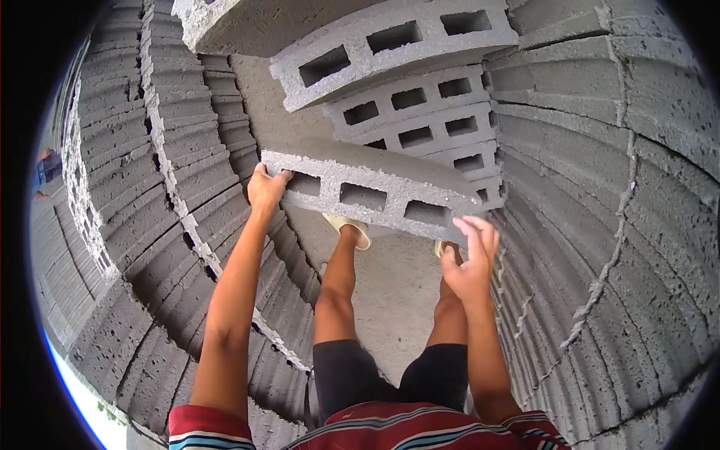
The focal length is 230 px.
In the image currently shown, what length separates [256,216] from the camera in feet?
1.035

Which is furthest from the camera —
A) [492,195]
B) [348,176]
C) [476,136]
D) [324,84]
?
[492,195]

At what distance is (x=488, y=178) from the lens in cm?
56.4

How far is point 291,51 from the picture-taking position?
0.259 m

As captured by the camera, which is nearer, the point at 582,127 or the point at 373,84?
the point at 582,127

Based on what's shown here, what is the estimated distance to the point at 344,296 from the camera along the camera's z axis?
55.9cm

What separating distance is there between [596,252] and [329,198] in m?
0.430

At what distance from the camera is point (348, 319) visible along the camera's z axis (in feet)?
1.701

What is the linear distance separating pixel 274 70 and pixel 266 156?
0.157 meters

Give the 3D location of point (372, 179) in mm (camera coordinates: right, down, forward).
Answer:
(-21, -81, 365)

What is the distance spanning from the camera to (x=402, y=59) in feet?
0.876

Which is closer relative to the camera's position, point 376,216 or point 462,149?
point 376,216

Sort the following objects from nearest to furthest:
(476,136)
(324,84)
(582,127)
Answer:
(582,127) → (324,84) → (476,136)

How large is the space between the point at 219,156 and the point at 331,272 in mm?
444

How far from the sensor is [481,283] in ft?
0.943

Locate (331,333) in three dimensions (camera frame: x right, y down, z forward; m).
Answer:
(-0.123, 0.237, 0.479)

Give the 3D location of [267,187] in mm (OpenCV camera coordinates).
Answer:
(-191, -69, 338)

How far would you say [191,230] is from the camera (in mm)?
364

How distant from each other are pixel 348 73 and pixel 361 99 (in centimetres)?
21.0

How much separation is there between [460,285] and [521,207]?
0.341 m

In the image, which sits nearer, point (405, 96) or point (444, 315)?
point (444, 315)

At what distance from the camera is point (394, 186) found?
14.46 inches

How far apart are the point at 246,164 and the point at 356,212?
48.1 centimetres
